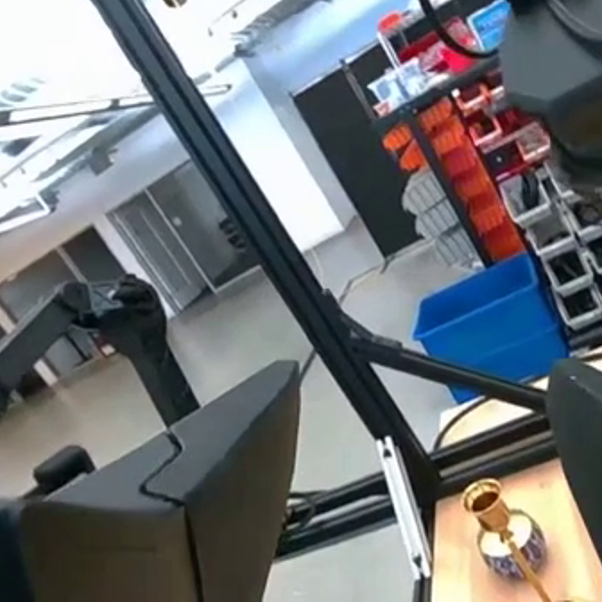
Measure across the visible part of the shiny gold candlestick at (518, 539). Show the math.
True span ≈ 6.0 cm
Edge pixels: (481, 551), (540, 532)
Span in pixels = sqrt((540 - 481)^2 + (551 - 532)^2) = 62 px
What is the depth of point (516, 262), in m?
2.57
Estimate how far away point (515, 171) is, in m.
2.38
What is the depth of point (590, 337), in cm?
231.6
